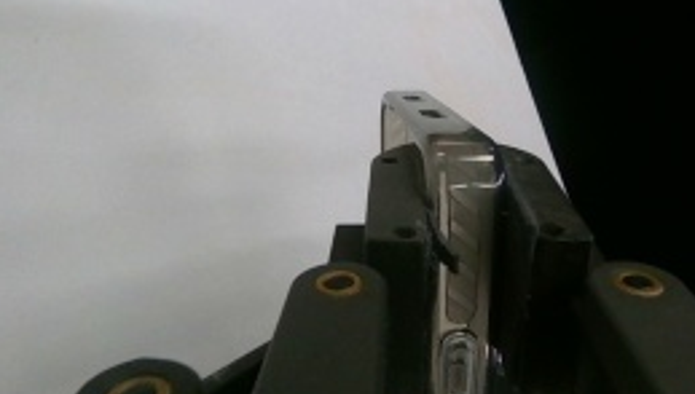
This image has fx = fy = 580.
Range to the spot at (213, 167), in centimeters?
22.8 cm
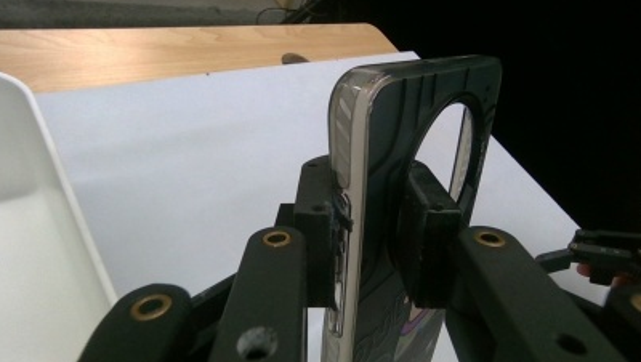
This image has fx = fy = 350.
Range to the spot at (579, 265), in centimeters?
35.2 cm
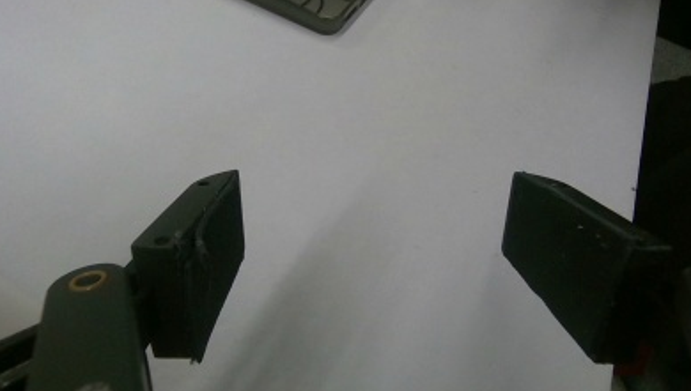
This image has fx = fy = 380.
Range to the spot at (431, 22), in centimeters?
23.6 cm
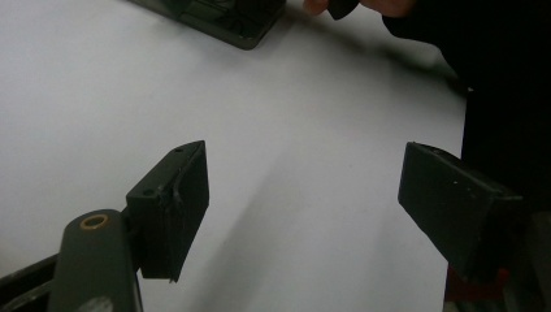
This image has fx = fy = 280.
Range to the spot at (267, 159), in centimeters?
17.2 cm
